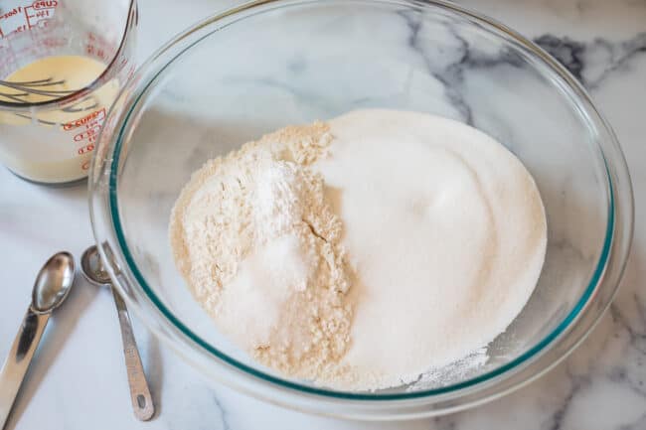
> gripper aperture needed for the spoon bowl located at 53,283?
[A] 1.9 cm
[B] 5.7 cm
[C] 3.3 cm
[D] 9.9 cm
A
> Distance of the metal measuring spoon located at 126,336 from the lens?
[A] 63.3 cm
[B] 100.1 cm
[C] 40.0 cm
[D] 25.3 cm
A
